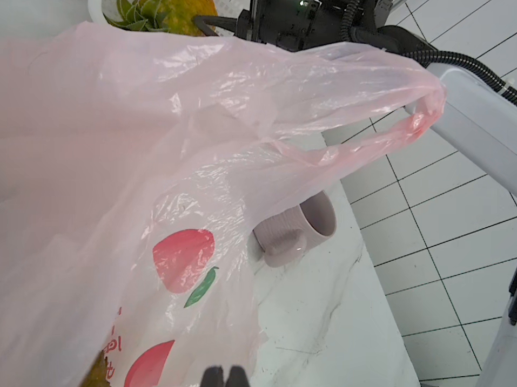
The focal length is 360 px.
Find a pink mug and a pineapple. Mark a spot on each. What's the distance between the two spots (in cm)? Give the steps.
Pink mug: pixel (296, 230), depth ≈ 48.7 cm
Pineapple: pixel (166, 7), depth ≈ 46.8 cm
Difference in the image plane ≈ 32.1 cm
Depth difference = 48.7 − 46.8 = 1.9 cm
Distance = √(difference in the image plane² + depth difference²) = √(32.1² + 1.9²) = 32.2 cm
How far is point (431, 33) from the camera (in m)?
0.749
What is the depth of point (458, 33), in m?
0.714
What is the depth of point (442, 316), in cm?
69.6
